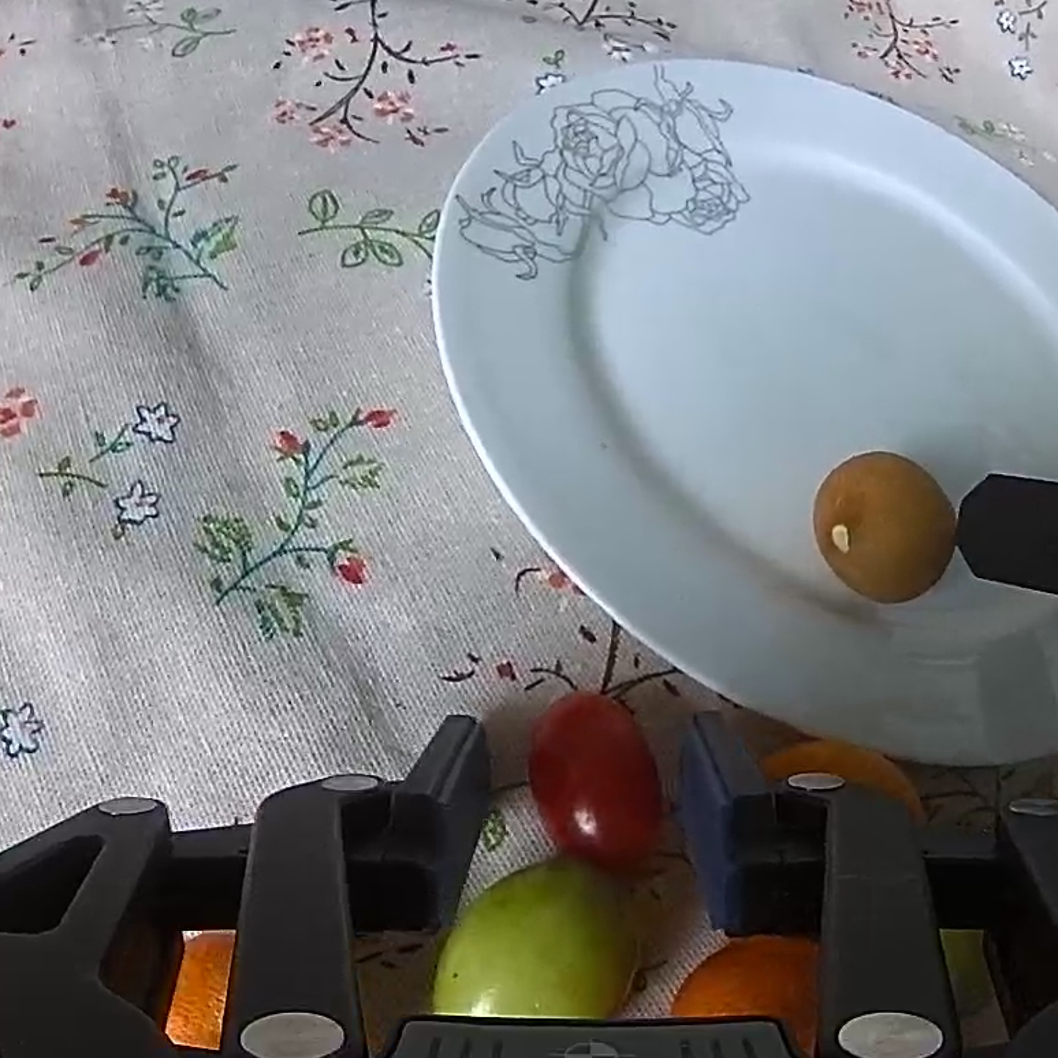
For a two-finger grasp, how wide is the red tomato? I need it in cm.
=> It's about 1.9 centimeters across.
Give the true size of the red tomato along its longest axis. I need it in cm.
=> It measures roughly 3.0 centimeters.
So which is further, the white plate or the green fruit?
=> The farther one is the white plate.
how far apart the brown kiwi @ (x=883, y=525) and the white plate @ (x=771, y=317)
I need it in cm.
=> Estimated: 6.9 centimeters.
dist the green fruit @ (x=539, y=939) to the red tomato @ (x=593, y=778)? I need it in cm.
=> approx 2.6 centimeters
Which has the lower depth value, the red tomato or the brown kiwi?
=> It looks like the red tomato is nearer.
